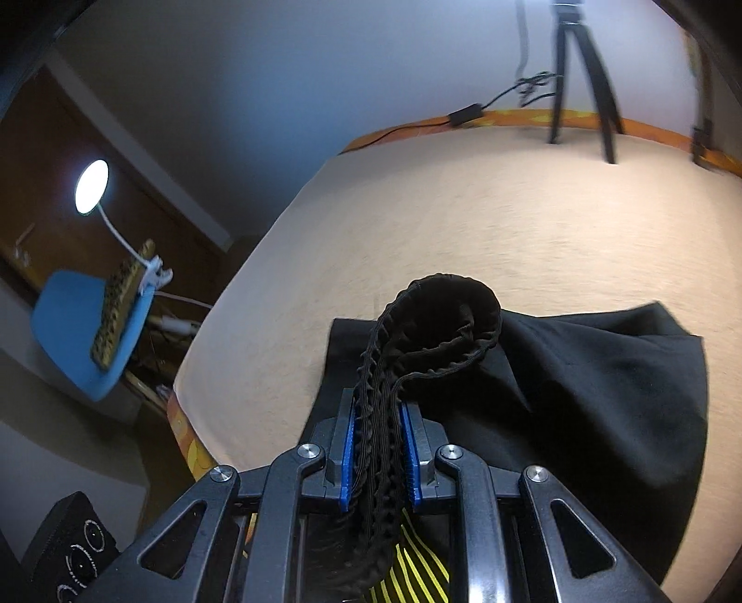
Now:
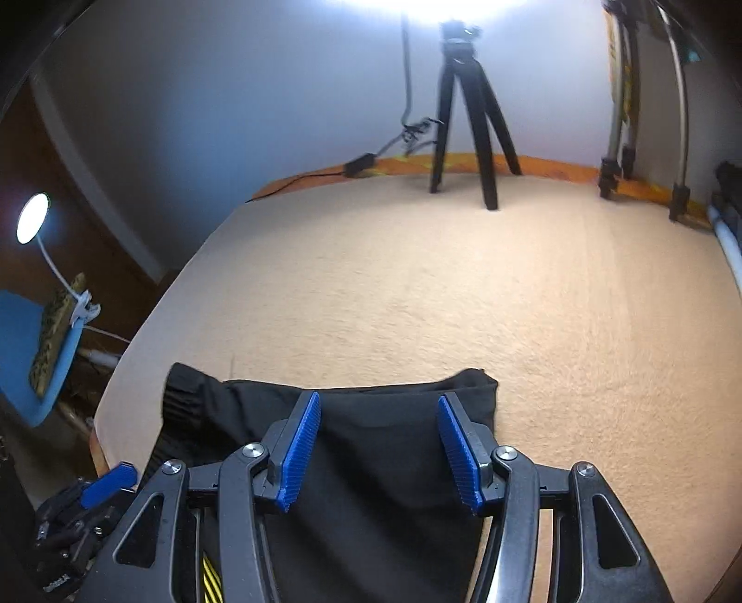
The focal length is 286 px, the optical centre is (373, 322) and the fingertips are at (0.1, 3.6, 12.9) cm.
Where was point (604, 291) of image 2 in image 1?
[713, 245]
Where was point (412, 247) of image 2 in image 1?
[541, 192]
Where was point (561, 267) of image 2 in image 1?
[680, 219]
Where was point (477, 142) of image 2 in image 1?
[596, 98]
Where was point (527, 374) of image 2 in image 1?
[676, 308]
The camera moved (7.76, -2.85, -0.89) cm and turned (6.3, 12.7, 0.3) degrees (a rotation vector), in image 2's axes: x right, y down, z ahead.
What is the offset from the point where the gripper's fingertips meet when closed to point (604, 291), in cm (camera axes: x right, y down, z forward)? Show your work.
In image 1: (713, 245)
Lens distortion: too large to triangulate
Depth ≈ 17.0 cm
Right of the camera ≈ 18.2 cm
Down from the camera ≈ -2.4 cm
Offset = (right, down, depth) - fingertips = (18.2, -2.4, 17.0) - (0.1, 3.6, 12.9) = (18.1, -6.0, 4.1) cm
Between the fingers? no
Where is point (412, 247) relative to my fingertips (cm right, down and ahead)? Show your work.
In image 1: (541, 192)
Lens distortion: too large to triangulate
Depth ≈ 25.8 cm
Right of the camera ≈ 3.6 cm
Down from the camera ≈ -7.0 cm
Offset = (right, down, depth) - fingertips = (3.6, -7.0, 25.8) - (0.1, 3.6, 12.9) = (3.5, -10.6, 12.9) cm
Between the fingers? no
